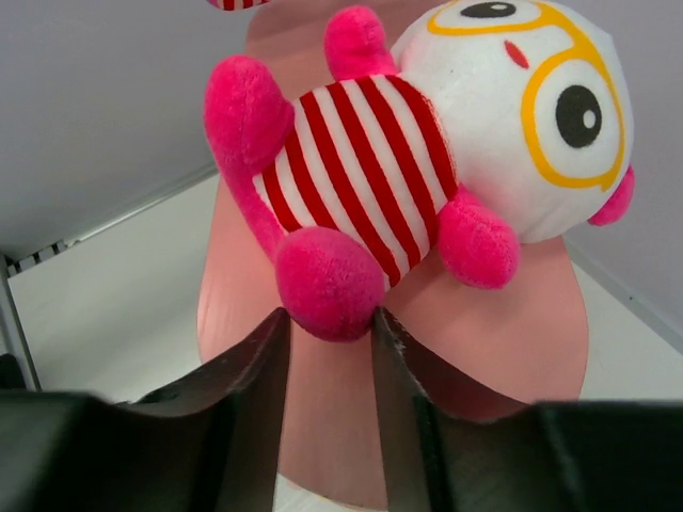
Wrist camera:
From the viewpoint of this shot, is the top board @ column 512, row 341 under 5 inches away? Answer yes or no.

no

Would you say the point at column 676, row 122 lies more than 30 inches from where the camera is? Answer yes or no.

no

Along the viewing direction, how far away is the point at column 79, row 34?

I'd estimate 20.8 inches.

How far away does the point at column 259, row 485 sit from the point where this was shot?

That's 3.5 inches.

Which is the far one, the point at column 351, row 116 or the point at column 140, row 459?

The point at column 351, row 116 lies farther out.

how far the top board @ column 512, row 341 from the point at column 351, row 116

Somewhere around 4.6 inches.

How far back from the lens is the point at column 107, row 22?

Its depth is about 21.1 inches.

From the point at column 181, row 220, how far is the point at column 259, row 485?

I'd say 25.0 inches.

